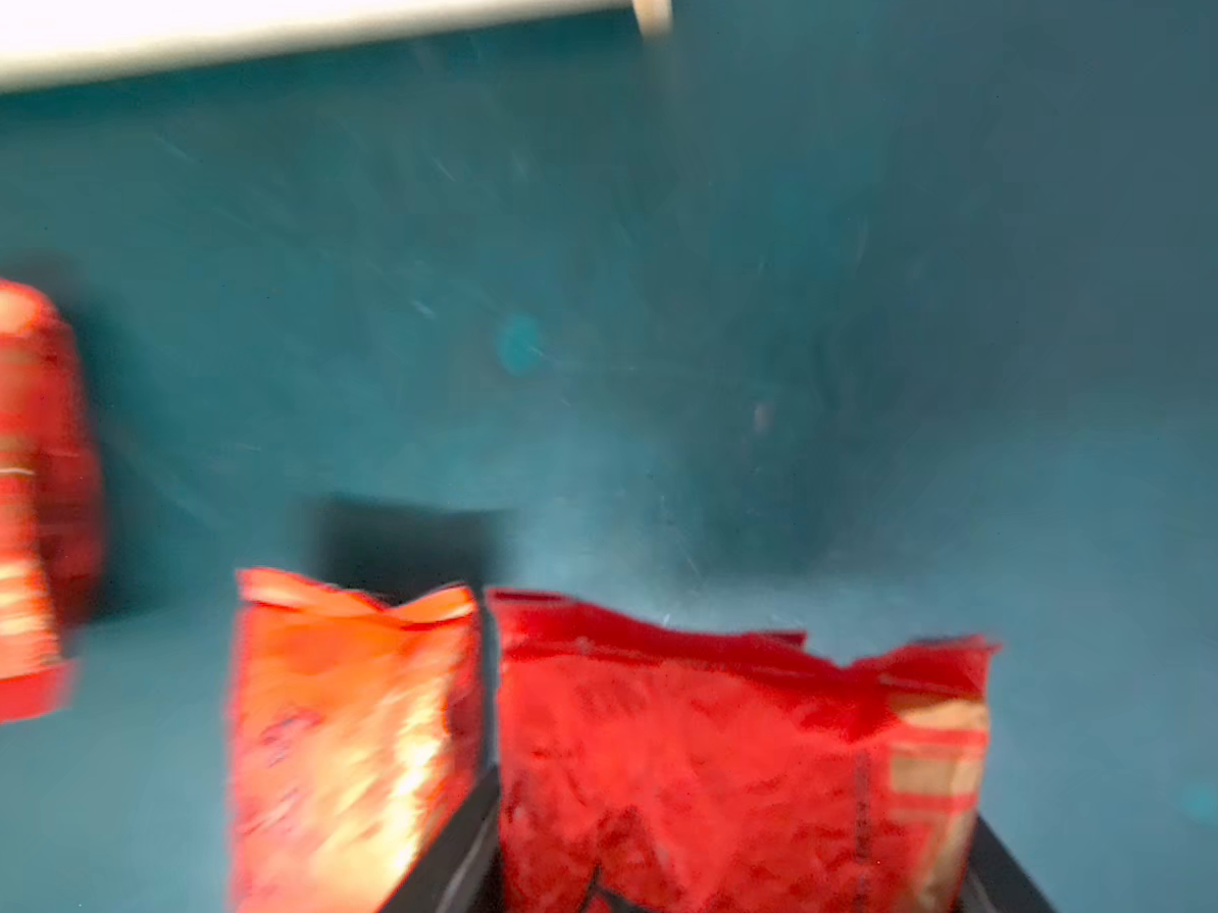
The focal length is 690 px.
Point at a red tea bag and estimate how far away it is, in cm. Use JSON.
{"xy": [741, 794], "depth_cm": 6.8}
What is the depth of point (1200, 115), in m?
0.18
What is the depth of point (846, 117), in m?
0.18
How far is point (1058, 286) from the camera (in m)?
0.18
